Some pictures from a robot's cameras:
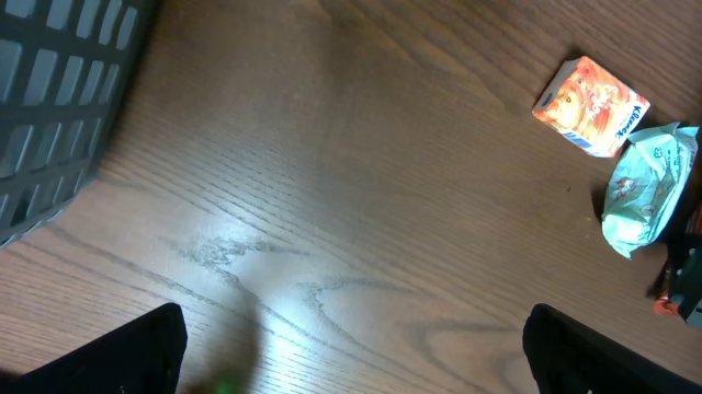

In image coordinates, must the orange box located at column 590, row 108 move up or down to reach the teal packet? down
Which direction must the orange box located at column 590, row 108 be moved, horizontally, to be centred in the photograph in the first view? left
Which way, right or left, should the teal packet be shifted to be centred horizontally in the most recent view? left
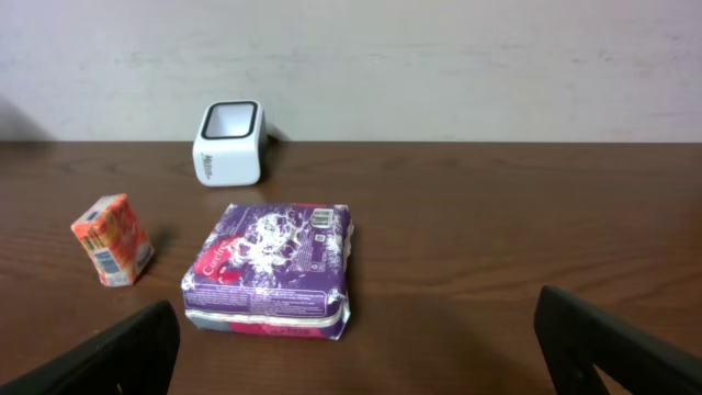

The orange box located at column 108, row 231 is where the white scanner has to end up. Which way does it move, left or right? left
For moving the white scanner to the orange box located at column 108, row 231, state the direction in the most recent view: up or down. down
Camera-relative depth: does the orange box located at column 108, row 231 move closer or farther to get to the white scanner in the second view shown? farther
